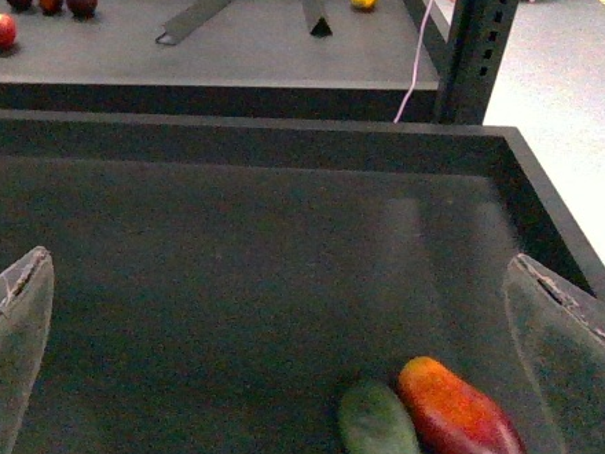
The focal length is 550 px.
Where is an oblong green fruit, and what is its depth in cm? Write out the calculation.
Pixel: (377, 431)
Edges: (341, 436), (411, 422)
Span in pixels = sqrt((411 - 341)^2 + (436 - 422)^2) = 71 px
Real span: about 5.9 cm
Depth = focal length * real span / span in pixels = 550 * 5.9 / 71 = 45.7 cm
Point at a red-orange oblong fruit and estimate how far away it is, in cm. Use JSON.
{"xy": [459, 423], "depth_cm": 44.6}
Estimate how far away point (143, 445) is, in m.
0.48
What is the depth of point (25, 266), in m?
0.09
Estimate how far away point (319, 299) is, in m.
0.61
